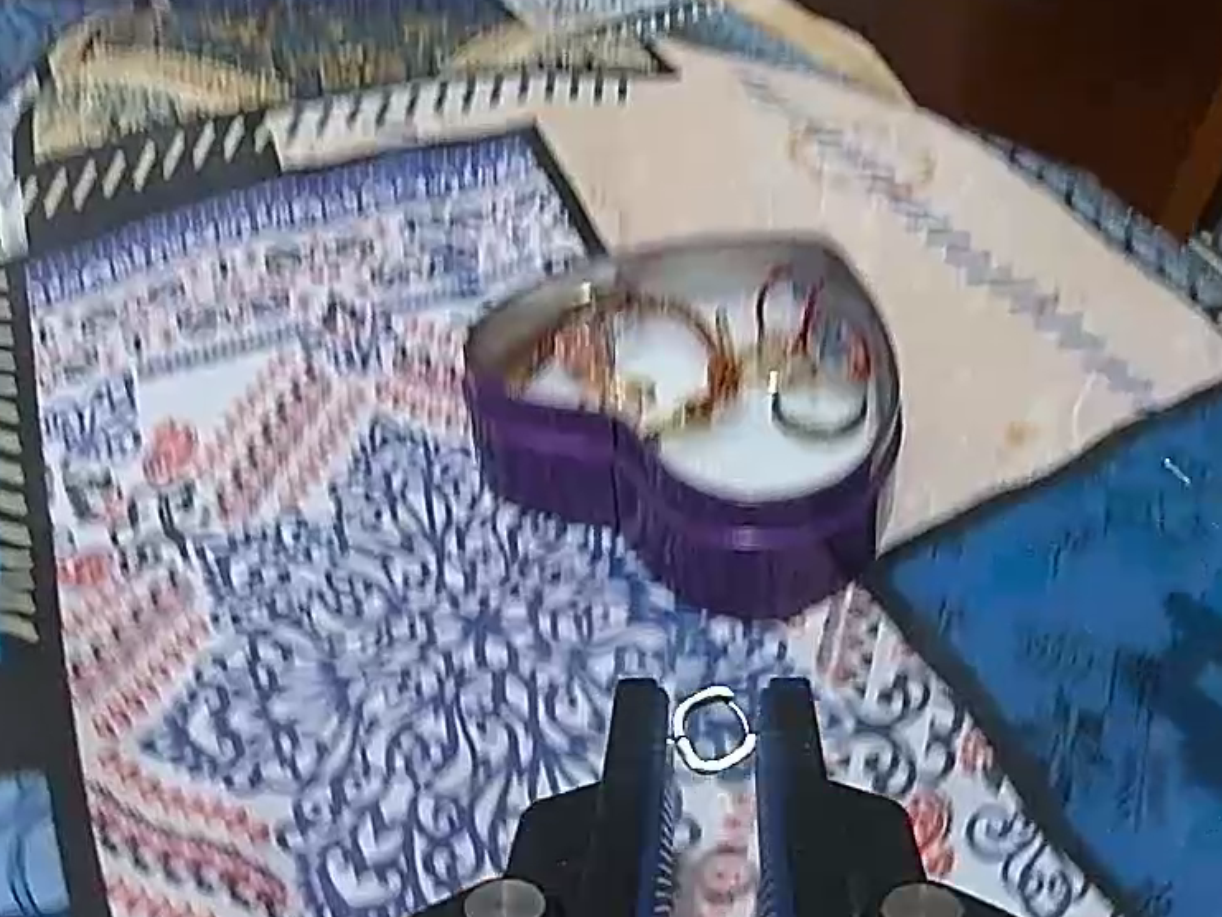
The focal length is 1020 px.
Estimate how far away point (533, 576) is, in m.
0.213
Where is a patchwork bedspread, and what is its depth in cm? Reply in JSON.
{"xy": [53, 596], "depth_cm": 18.8}
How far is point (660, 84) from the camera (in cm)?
36.0
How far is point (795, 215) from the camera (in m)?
0.313
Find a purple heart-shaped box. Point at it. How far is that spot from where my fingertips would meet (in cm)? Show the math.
Where the fingertips would meet: pixel (717, 723), depth ~ 13.1 cm
Purple heart-shaped box: pixel (731, 551), depth ~ 19.7 cm
Ahead = object depth - fingertip depth = 19.7 - 13.1 = 6.6 cm
Right of the fingertips ~ 0.3 cm
Down from the fingertips ~ -1.7 cm
Straight-line distance = sqrt(ahead**2 + right**2 + down**2) = sqrt(6.6**2 + 0.3**2 + (-1.7)**2) = 6.8 cm
